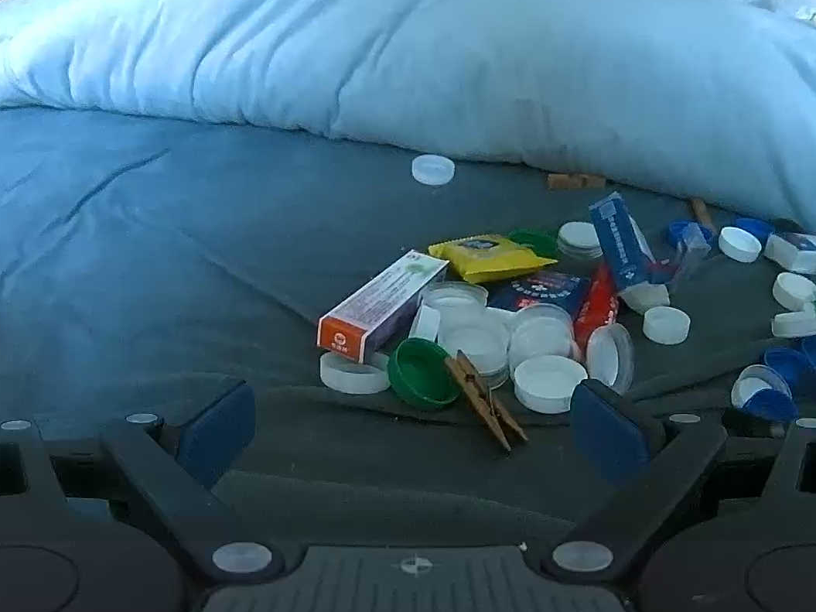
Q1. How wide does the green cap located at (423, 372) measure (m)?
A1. 0.032 metres

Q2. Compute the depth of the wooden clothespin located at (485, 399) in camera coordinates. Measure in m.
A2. 0.289 metres

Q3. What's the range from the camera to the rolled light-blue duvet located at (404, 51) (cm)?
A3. 55.7 centimetres

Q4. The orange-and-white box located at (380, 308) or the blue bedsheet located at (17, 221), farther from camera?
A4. the blue bedsheet

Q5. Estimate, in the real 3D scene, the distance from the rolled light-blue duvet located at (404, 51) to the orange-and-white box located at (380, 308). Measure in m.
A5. 0.322 metres

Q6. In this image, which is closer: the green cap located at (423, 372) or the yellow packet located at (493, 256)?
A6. the green cap

